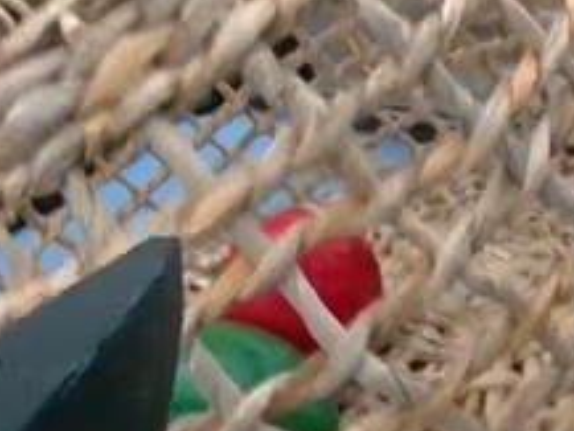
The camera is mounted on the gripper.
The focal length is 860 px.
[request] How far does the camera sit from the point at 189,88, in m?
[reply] approx. 0.159 meters
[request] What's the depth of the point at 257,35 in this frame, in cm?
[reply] approx. 15.6 centimeters
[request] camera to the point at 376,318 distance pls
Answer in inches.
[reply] approx. 6.8 inches
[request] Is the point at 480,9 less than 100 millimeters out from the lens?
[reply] no
